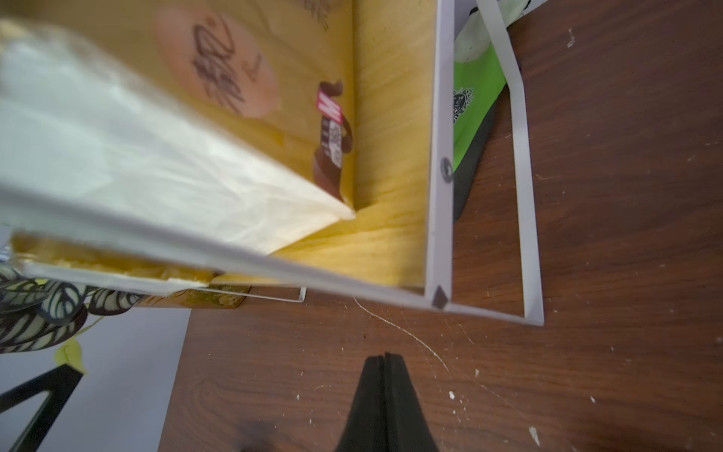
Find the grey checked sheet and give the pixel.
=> grey checked sheet not found
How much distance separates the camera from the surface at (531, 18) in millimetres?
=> 251
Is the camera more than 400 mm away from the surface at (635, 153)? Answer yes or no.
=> no
